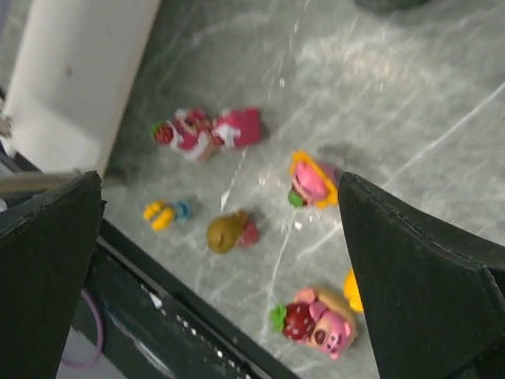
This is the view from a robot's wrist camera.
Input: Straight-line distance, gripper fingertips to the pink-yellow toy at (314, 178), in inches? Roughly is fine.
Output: 8 inches.
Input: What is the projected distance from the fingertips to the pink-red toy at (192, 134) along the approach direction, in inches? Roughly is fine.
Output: 7 inches.
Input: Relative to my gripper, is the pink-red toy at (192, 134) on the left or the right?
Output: Left.
